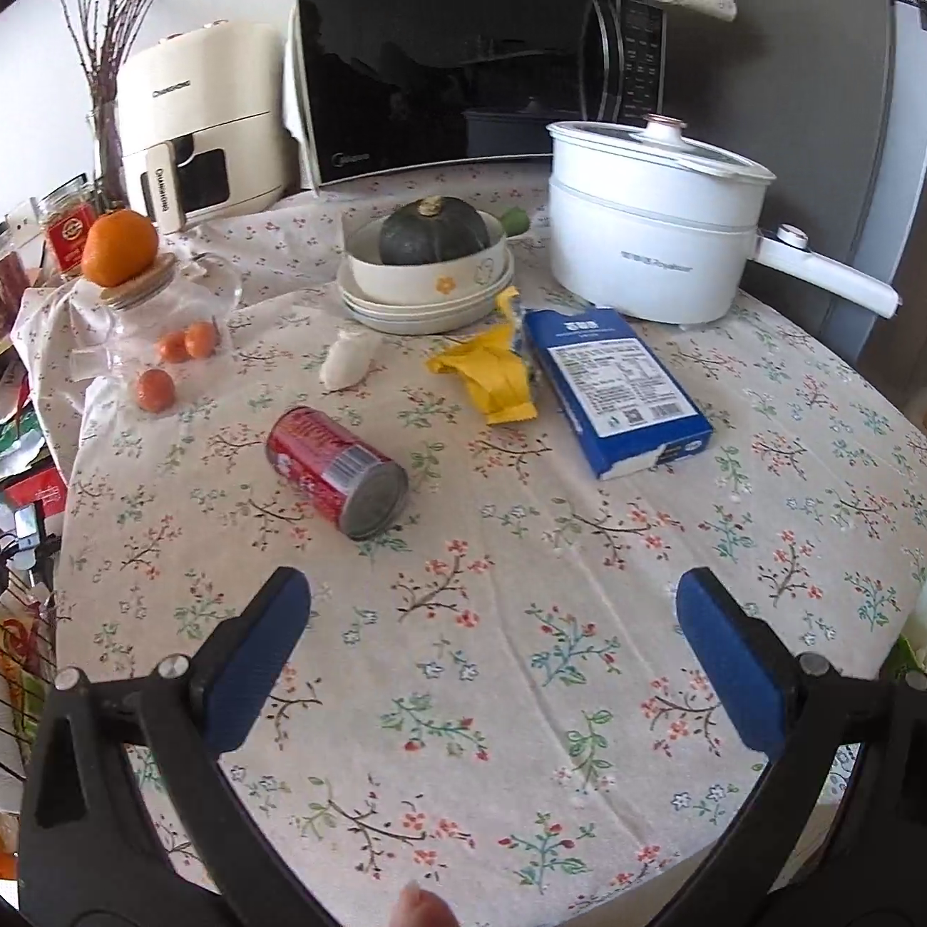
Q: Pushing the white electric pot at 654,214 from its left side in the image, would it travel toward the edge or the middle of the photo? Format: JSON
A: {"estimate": "the edge"}
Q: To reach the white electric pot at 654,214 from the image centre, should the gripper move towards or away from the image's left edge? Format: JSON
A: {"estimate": "away from"}
